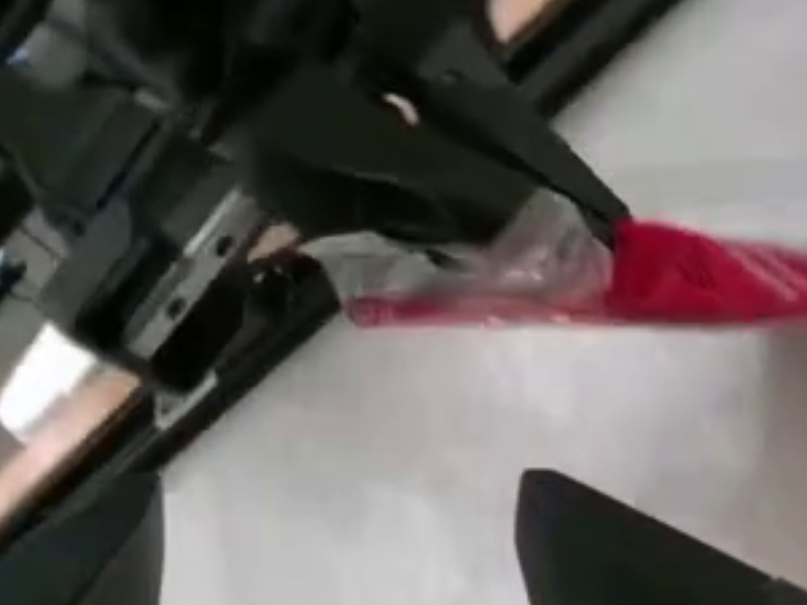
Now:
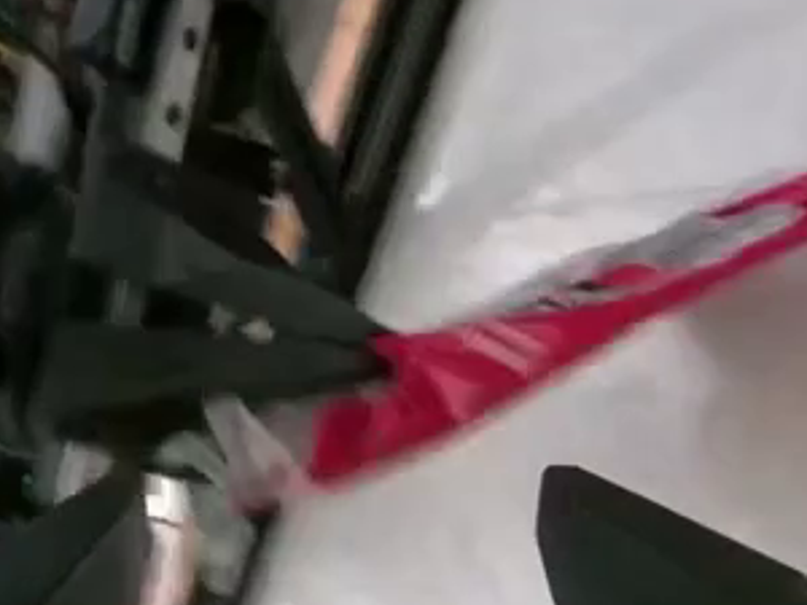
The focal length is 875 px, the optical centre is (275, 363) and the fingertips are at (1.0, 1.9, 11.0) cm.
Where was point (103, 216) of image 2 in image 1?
out of view
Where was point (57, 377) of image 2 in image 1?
[274, 114]
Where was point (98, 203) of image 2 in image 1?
out of view
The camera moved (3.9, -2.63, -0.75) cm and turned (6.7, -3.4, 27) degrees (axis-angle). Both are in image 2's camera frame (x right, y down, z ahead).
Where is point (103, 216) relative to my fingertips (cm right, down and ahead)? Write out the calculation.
In image 1: out of view, so can't triangulate
Depth ≈ 20.0 cm
Right of the camera = (x - centre x) * depth / focal length = (103 - 275) * 20.0 / 875 = -3.9 cm
Down from the camera = (y - centre y) * depth / focal length = (216 - 363) * 20.0 / 875 = -3.4 cm
Offset = (right, down, depth) - fingertips = (-3.9, -3.4, 20.0) - (1.0, 1.9, 11.0) = (-4.9, -5.3, 9.0) cm
Between the fingers? no
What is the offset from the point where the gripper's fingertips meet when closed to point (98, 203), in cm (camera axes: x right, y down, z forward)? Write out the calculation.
In image 1: out of view, so can't triangulate
Depth ≈ 20.1 cm
Right of the camera = (x - centre x) * depth / focal length = (98 - 275) * 20.1 / 875 = -4.1 cm
Down from the camera = (y - centre y) * depth / focal length = (203 - 363) * 20.1 / 875 = -3.7 cm
Offset = (right, down, depth) - fingertips = (-4.1, -3.7, 20.1) - (1.0, 1.9, 11.0) = (-5.1, -5.6, 9.1) cm
Between the fingers? no
